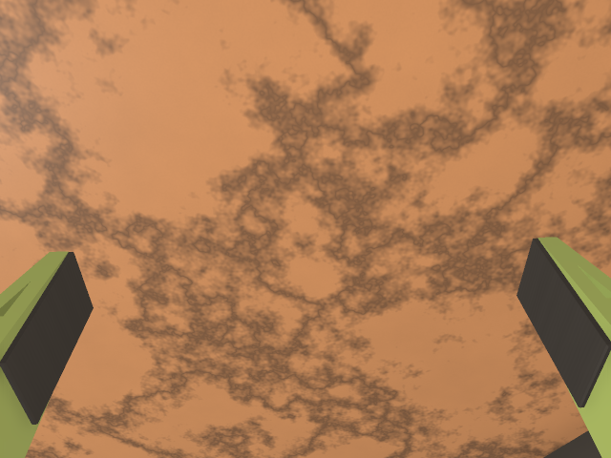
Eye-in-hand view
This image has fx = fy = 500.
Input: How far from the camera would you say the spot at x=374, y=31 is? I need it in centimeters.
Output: 20.3 centimeters from the camera.
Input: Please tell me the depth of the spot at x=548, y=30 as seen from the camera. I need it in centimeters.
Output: The camera is 20.1 centimeters from the spot at x=548, y=30.
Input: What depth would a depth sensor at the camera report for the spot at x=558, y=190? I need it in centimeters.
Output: 24.3 centimeters or so.
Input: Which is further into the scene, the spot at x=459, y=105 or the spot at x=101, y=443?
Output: The spot at x=101, y=443 is further away.
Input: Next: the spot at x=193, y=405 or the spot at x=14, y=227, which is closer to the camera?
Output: Should be the spot at x=14, y=227.
